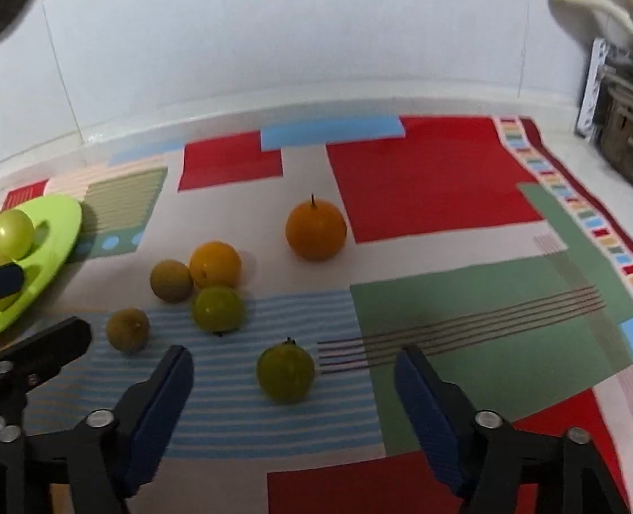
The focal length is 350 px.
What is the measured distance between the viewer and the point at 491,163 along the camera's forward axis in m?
0.321

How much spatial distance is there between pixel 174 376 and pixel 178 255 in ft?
0.565

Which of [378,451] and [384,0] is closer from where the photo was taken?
[378,451]

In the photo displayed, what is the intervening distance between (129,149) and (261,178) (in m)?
0.186

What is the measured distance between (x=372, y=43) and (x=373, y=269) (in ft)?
0.892

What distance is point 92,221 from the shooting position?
0.945ft

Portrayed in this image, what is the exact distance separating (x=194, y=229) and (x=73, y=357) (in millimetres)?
165

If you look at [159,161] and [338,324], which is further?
[159,161]

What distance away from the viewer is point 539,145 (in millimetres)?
358

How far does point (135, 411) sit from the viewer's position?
70 millimetres

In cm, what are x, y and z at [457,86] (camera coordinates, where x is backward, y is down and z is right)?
(-37.2, -21.3, 18.1)

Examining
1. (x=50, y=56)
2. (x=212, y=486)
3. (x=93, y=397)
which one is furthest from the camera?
(x=50, y=56)

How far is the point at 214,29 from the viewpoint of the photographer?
0.299 meters

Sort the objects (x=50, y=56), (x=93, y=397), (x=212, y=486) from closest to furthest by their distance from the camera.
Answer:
(x=212, y=486)
(x=93, y=397)
(x=50, y=56)

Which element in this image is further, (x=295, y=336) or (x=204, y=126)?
(x=204, y=126)

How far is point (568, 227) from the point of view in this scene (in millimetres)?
248

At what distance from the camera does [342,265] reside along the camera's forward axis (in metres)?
0.231

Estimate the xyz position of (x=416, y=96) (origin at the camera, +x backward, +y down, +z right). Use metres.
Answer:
(-0.366, -0.189, 0.120)

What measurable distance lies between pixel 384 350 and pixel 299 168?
8.17 inches

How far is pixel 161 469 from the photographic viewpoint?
13.3 cm

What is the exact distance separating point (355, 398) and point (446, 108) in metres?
0.359

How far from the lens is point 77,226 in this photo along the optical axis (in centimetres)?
25.2

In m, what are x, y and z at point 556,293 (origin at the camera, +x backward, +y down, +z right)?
(-0.199, 0.026, 0.170)
